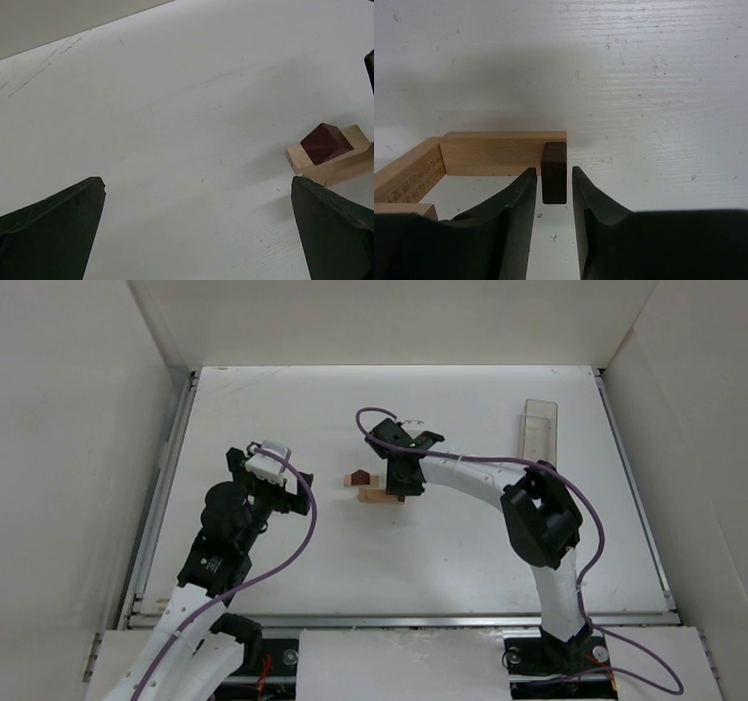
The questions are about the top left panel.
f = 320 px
What distance is the light tan bar near [349, 165] from the robot's fingertips?
Options: 1.292 m | 0.273 m | 0.594 m
0.273 m
What distance is the dark reddish-brown roof-shaped block near [326, 144] from the robot's fingertips?
Options: 0.087 m | 0.375 m | 0.181 m
0.181 m
